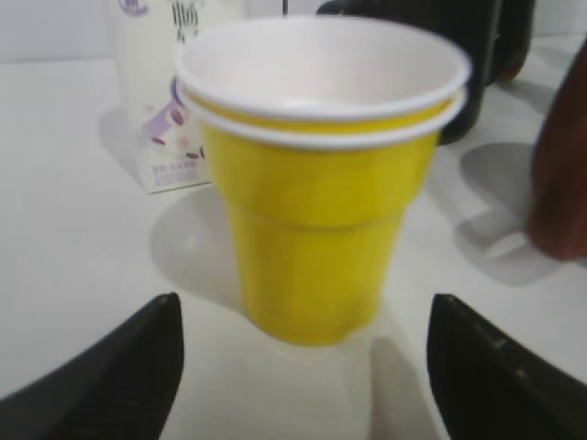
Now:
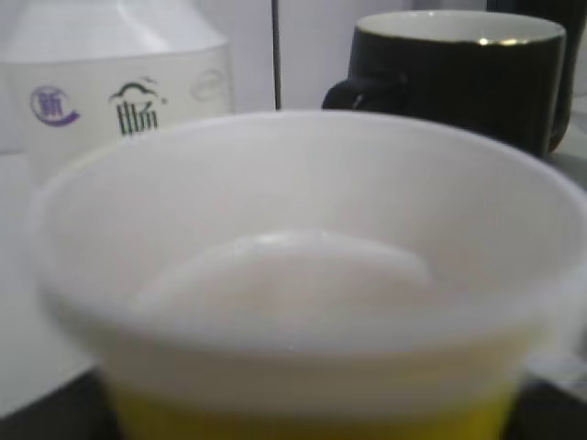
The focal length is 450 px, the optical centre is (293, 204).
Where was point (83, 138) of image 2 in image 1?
[150, 26]
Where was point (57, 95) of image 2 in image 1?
out of view
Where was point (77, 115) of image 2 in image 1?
[147, 9]
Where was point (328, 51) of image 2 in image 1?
out of view
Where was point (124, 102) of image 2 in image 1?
[176, 2]
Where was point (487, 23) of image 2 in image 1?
out of view
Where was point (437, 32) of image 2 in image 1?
out of view
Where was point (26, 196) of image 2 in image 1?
[80, 92]
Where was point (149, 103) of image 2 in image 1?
[192, 4]
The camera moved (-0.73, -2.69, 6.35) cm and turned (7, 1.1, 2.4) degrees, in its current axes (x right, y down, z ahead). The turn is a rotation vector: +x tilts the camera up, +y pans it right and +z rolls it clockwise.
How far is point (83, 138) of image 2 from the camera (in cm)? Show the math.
In image 1: (150, 26)
Lens distortion: small
Corrected for the turn = (150, 26) rotated by (-7, -1.1, -2.4) degrees = (140, 92)
Parallax in x = 140 − 83 = 57 px
Pixels from centre = 140 − 293 = -153 px
Depth = (focal length × move right − pixels from centre × move ahead) / parallax = (450 × (-0.73) − (-153) × 6.35) / 57 = (-328.5 − (-971.55)) / 57 = 643.05 / 57 = 11.3 cm
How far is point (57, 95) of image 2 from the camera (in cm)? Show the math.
In image 1: out of view, so can't triangulate
Depth ≈ 10.6 cm
